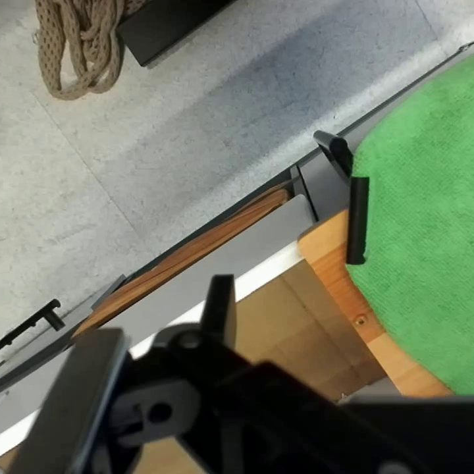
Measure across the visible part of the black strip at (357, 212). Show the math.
Physical size ≈ 4.5 cm
Edge pixels: (355, 264), (359, 177)
Apparent size = √((359 − 355)² + (264 − 177)²) = 87 px
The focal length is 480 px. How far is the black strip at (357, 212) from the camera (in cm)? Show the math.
Depth = focal length × physical size ÷ apparent size = 480 × 4.5 ÷ 87 = 24.8 cm
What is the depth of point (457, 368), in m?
0.271
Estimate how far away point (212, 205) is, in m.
0.843
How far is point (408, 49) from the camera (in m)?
0.752
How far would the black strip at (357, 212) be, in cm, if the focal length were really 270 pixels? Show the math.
Depth = focal length × physical size ÷ apparent size = 270 × 4.5 ÷ 87 = 14.0 cm
